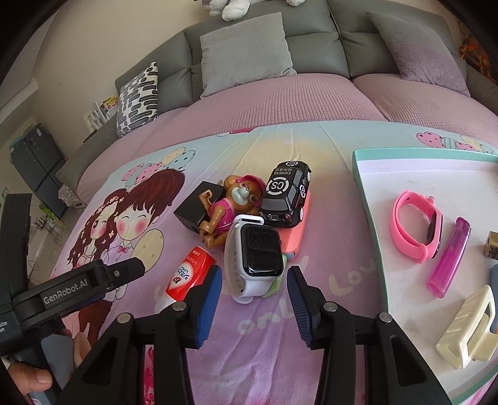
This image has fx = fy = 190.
* **the white smartwatch @ <253, 250> real-world length:** 2.3 in
* **the white smartwatch @ <253, 250> camera range:** 4.7 in
* **depth at the black toy car @ <284, 197>:** 5.2 in
* **the white smartwatch @ <253, 250> physical width:** 1.6 in
